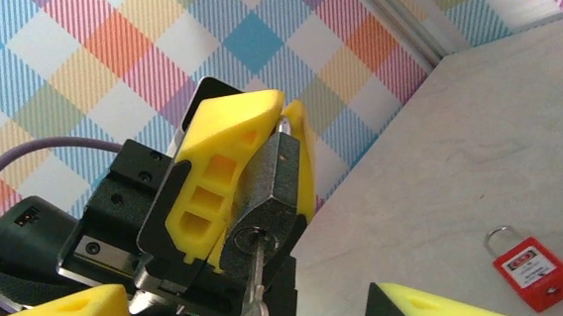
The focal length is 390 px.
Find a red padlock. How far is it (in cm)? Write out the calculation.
Location: (530, 268)
Opposite edges: (508, 283), (545, 246)
Size in pixels = √((545 − 508)² + (283 − 246)²) = 52 px
Physical size ≈ 4.0 cm
Depth = focal length × physical size / size in pixels = 390 × 4.0 / 52 = 30.0 cm
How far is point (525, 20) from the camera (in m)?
0.600
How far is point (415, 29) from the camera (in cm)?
77.6
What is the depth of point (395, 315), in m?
0.076
